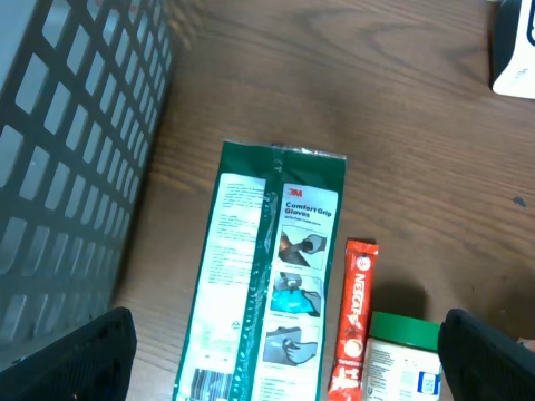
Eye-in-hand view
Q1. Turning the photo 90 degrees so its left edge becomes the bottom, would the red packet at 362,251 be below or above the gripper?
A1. Above

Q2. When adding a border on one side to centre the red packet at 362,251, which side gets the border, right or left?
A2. Right

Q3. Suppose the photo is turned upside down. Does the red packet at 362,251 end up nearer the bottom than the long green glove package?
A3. Yes

